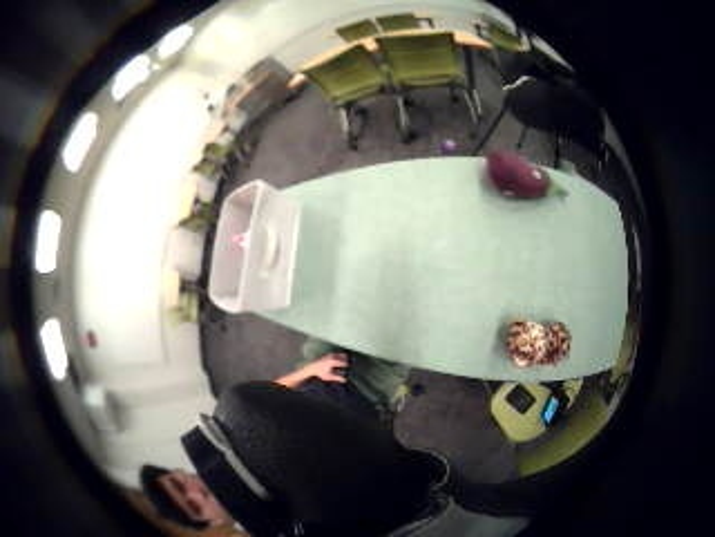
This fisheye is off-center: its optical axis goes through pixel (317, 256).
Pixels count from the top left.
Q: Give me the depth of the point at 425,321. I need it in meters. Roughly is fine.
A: 0.29 meters.
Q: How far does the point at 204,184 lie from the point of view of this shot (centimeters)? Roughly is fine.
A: 242 centimeters.
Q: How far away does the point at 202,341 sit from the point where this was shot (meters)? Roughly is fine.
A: 2.42 meters.
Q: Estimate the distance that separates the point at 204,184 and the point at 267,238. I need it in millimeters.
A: 2910 millimeters.
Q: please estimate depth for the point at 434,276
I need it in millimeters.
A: 293 millimeters.
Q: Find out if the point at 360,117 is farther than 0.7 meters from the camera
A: Yes.
